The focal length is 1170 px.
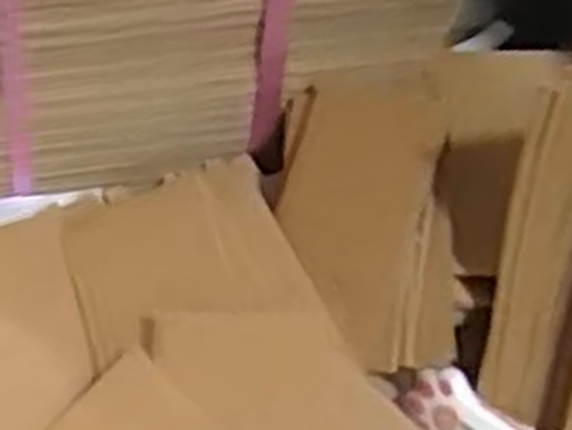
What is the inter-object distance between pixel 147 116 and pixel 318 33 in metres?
0.104

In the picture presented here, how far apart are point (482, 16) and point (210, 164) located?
199 millimetres

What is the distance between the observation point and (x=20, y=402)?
587mm

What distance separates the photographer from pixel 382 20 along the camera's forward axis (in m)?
0.612

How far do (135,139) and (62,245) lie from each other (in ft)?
0.235

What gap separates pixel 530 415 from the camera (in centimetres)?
58.0

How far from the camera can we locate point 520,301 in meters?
0.547

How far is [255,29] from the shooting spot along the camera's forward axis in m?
0.596

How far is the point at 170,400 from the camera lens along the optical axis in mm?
566

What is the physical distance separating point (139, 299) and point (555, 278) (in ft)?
0.665

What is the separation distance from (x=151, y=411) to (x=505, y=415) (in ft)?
0.553

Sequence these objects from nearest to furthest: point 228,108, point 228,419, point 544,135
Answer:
1. point 544,135
2. point 228,419
3. point 228,108

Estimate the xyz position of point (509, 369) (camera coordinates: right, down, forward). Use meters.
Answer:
(0.105, 0.072, 0.572)

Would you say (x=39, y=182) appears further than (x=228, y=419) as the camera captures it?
Yes

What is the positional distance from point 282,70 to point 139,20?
0.091 m

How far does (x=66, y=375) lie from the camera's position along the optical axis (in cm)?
59.0

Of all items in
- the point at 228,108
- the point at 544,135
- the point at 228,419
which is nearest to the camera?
the point at 544,135

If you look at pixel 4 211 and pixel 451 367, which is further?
pixel 4 211

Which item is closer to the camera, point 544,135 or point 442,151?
point 544,135

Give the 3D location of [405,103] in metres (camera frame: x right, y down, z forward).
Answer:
(0.058, -0.055, 0.580)

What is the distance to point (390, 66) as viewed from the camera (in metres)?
0.639

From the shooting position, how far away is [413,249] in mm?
558

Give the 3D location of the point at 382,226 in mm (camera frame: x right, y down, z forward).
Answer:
(46, 5, 569)
